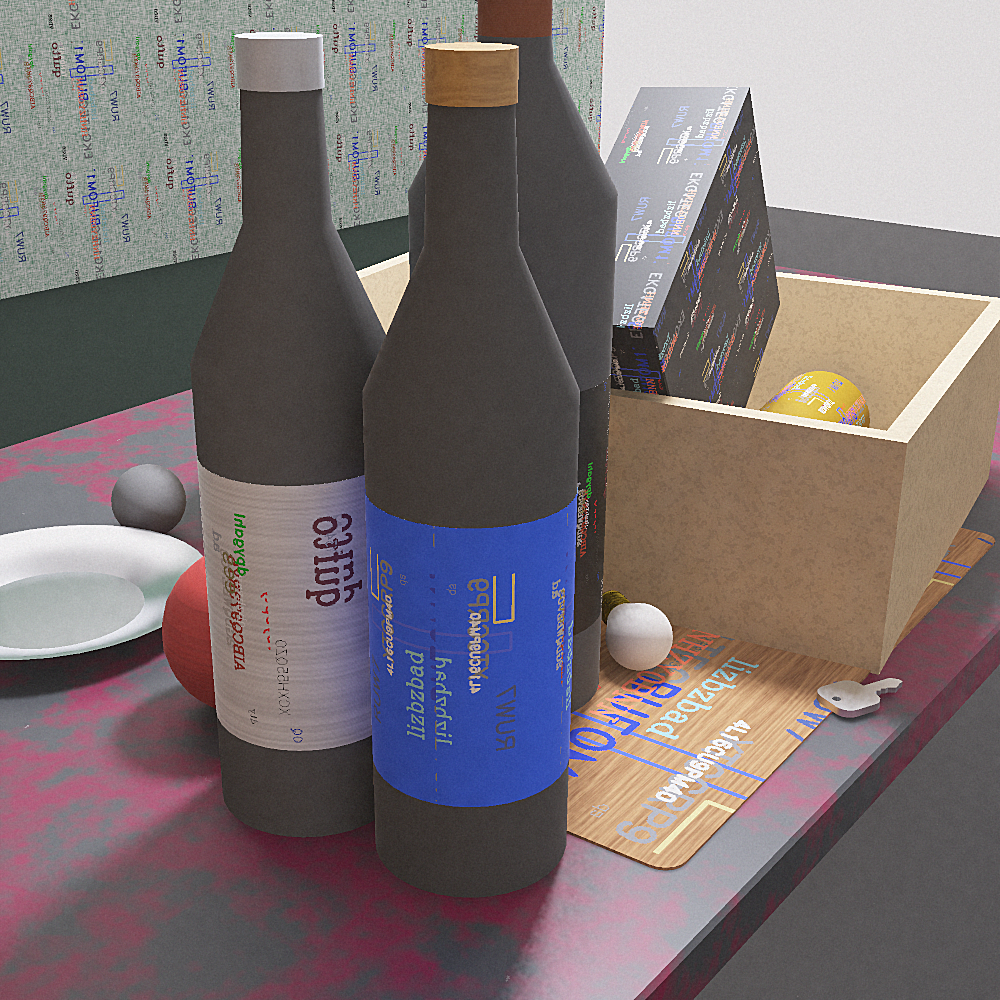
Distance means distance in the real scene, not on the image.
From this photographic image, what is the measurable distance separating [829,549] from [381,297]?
0.400 meters

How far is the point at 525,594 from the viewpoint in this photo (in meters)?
0.496

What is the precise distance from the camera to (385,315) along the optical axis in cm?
97.9

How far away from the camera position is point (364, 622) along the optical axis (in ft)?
1.795

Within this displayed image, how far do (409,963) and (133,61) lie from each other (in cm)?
417.4

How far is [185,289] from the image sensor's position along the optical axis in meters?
4.255

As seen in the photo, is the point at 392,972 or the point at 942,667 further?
the point at 942,667

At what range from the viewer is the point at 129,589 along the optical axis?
0.773 meters

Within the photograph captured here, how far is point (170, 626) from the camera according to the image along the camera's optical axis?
24.93 inches

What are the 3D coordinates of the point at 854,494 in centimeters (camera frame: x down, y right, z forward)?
(-0.3, 16.6, 67.6)

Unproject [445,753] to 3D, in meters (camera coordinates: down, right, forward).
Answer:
(0.091, -0.020, 0.515)

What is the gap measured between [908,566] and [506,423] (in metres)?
0.329

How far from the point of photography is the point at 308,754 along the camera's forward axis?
1.829 feet

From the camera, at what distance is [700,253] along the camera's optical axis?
0.736 meters

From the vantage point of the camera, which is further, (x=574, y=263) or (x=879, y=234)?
(x=879, y=234)

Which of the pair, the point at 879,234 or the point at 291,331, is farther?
the point at 879,234

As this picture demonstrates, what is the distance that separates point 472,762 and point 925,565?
35.5 centimetres
